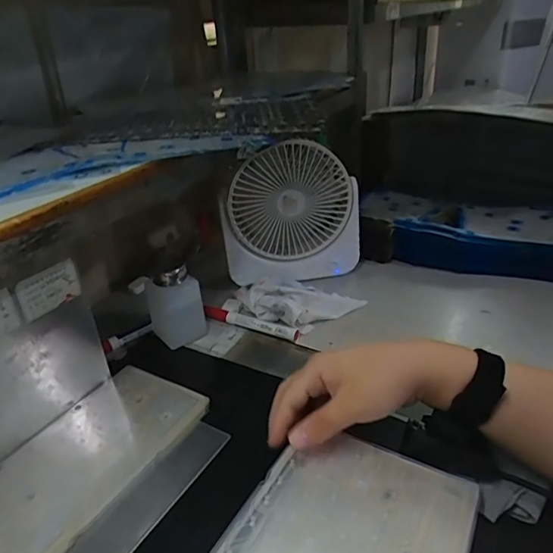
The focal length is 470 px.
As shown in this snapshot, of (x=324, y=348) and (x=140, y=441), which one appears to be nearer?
(x=140, y=441)

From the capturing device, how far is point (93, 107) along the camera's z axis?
0.656 metres

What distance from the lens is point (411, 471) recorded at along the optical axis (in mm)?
372

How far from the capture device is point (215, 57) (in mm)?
827

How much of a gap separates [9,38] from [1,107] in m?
0.078

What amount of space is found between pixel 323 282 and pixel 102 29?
1.567 ft

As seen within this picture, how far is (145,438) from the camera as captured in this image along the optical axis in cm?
45.6

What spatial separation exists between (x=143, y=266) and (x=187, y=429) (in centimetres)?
40.7

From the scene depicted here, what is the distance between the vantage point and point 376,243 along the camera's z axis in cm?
73.0

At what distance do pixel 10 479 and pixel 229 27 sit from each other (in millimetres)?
737

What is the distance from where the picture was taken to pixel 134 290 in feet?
2.301

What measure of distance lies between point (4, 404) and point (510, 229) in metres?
0.673

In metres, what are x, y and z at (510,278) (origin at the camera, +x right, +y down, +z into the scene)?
(0.334, 0.003, 0.673)

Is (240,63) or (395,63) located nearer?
(240,63)

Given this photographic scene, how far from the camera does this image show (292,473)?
1.232 feet

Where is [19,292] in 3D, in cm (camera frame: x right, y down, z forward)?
(-22.9, 1.4, 42.0)

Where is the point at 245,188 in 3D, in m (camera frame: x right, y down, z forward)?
(-0.040, -0.116, 0.621)

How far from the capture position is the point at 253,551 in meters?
0.325

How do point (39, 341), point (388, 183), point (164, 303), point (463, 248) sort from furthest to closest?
point (388, 183) → point (463, 248) → point (164, 303) → point (39, 341)

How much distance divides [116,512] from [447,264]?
541 millimetres

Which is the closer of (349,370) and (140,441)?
(349,370)

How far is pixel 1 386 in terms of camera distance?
424 millimetres

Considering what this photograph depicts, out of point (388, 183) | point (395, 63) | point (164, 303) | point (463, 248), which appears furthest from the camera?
point (395, 63)
